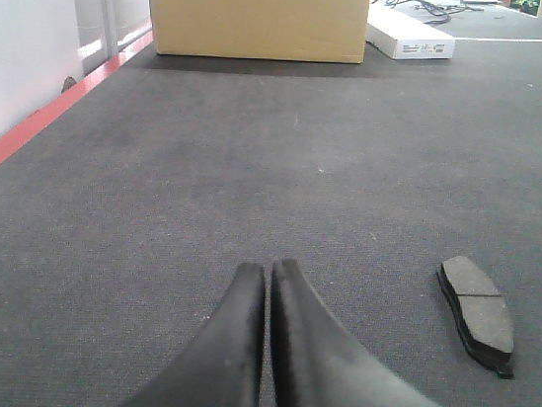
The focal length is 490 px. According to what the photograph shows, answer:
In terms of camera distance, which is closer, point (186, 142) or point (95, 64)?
point (186, 142)

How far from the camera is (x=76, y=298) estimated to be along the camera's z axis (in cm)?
36.5

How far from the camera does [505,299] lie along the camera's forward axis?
0.377 meters

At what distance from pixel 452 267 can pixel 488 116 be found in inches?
17.62

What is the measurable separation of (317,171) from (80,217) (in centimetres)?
25.9

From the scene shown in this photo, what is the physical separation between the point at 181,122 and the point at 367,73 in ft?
1.461

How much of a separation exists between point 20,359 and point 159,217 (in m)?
0.179

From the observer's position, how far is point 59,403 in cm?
29.0

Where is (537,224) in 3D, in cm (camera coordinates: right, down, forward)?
(25.4, 2.0, 47.3)

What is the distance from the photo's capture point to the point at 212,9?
100.2 centimetres

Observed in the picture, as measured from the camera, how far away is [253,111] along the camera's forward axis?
29.43 inches

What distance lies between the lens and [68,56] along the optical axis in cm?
87.0

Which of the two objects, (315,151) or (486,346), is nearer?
(486,346)

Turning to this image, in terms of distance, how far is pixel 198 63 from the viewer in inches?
39.76

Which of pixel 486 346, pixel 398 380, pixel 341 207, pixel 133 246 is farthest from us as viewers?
pixel 341 207

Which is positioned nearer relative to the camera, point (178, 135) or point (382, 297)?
point (382, 297)

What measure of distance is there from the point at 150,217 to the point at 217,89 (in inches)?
17.37

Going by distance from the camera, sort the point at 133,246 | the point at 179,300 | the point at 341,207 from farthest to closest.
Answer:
the point at 341,207 > the point at 133,246 > the point at 179,300

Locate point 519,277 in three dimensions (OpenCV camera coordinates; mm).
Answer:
(201, 59, 402)

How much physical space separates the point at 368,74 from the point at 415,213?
0.545 m

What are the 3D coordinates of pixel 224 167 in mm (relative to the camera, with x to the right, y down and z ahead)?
(-54, -42, 566)

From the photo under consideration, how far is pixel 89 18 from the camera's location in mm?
977

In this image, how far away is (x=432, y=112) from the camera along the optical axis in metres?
0.763
